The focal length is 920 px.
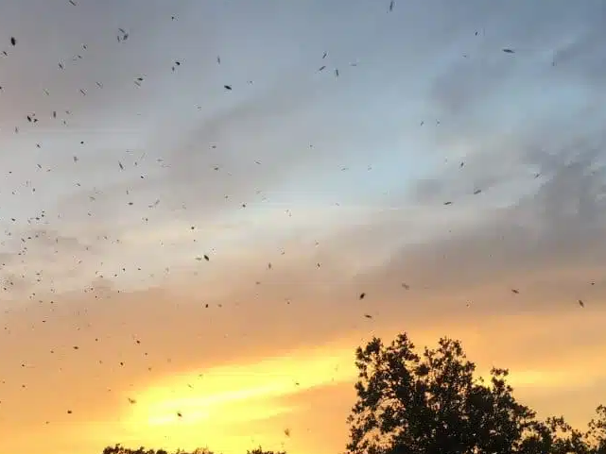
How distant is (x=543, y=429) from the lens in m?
21.8

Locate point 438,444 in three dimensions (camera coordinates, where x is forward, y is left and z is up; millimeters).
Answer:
(21134, -3120, -5017)

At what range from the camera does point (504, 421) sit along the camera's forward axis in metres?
21.2

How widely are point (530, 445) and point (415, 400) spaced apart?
9.37ft

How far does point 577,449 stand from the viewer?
24.6 meters

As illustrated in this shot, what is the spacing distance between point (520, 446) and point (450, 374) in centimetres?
230

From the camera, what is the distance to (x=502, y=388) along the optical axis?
2150 centimetres

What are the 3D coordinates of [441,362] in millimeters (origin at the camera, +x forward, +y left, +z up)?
(21894, -3282, -3241)

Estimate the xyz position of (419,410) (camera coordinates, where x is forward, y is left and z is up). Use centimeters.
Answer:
(2151, -273, -430)

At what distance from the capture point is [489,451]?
21.2 meters

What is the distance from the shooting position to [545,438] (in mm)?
21694

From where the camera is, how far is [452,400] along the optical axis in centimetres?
2173

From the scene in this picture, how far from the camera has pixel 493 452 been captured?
21.2m

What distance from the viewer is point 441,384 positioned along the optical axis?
2173 cm
